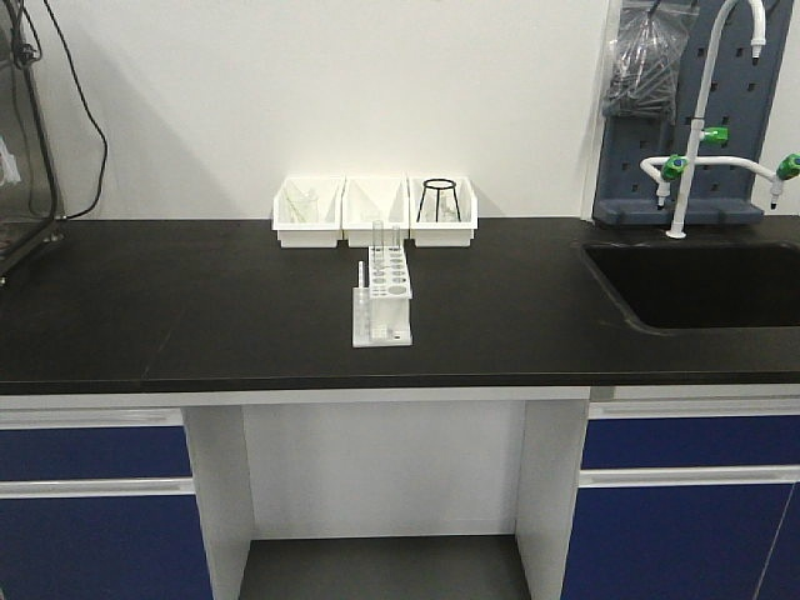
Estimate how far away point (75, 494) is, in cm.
109.2
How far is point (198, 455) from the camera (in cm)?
107.5
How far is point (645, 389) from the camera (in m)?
1.016
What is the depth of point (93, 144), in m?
1.537
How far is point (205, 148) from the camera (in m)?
1.557
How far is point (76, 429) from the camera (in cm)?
102.0
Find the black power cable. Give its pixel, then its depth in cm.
(56, 26), 141.1 cm
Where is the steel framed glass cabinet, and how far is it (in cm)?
(23, 149), 153.6 cm
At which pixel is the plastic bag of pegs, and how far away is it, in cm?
(648, 39), 143.8 cm
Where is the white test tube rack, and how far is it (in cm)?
(381, 310), 105.3 cm
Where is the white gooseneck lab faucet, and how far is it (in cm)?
(669, 166), 124.8 cm
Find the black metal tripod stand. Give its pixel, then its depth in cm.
(433, 184), 157.3 cm
